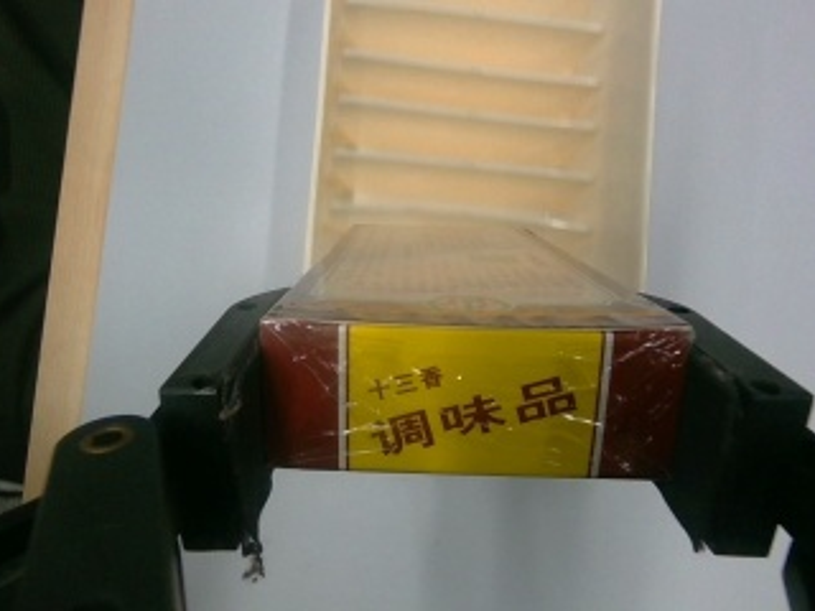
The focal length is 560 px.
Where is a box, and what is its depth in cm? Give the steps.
Location: (469, 360)
Edges: (260, 343), (685, 356)
Size in pixels = √((685 - 260)² + (356 - 343)²) = 425 px
Actual size ≈ 5.9 cm
Distance from the camera = focal length × actual size / size in pixels = 560 × 5.9 / 425 = 7.8 cm
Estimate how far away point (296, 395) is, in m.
0.079
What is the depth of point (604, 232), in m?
0.254
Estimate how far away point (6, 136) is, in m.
0.332
